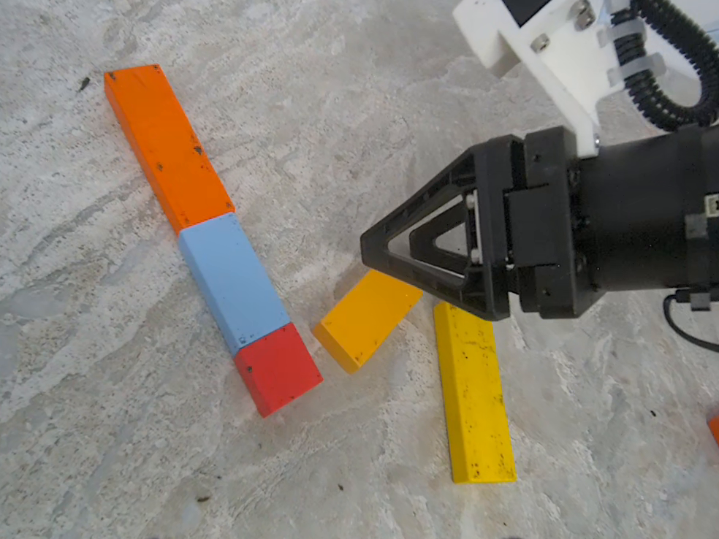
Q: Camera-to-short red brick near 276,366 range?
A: 8.7 in
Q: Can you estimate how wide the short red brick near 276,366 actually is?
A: 1.2 in
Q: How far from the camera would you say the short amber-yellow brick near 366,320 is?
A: 9.8 in
